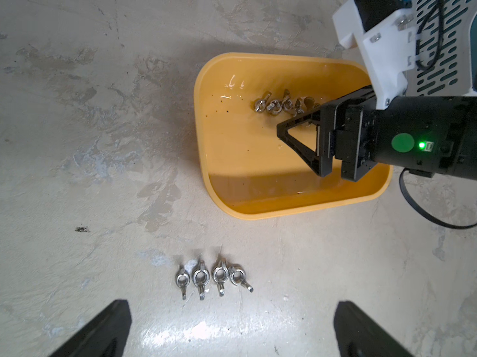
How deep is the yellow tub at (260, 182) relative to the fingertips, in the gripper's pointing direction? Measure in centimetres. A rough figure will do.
20
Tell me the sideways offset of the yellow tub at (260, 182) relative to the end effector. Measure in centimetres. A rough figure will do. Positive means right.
+3
